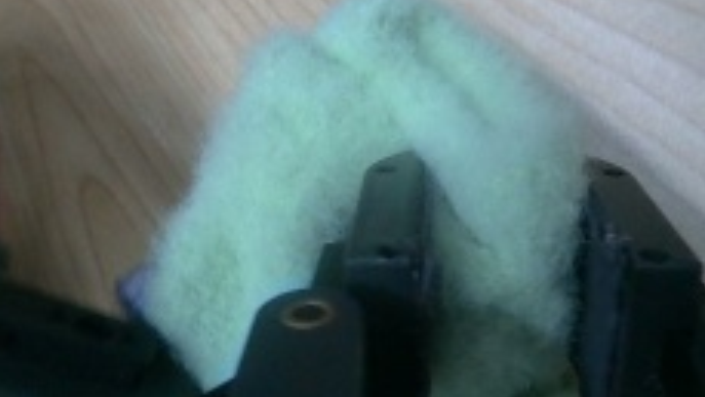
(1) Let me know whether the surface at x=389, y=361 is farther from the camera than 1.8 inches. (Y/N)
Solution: Y
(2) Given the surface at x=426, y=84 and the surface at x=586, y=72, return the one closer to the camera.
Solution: The surface at x=426, y=84
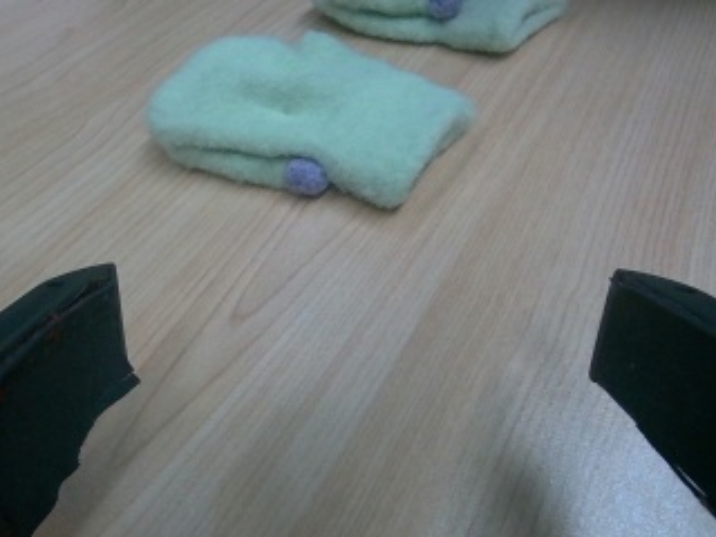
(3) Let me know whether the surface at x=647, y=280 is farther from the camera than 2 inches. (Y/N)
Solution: Y
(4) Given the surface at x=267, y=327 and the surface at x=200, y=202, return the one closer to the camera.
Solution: The surface at x=267, y=327
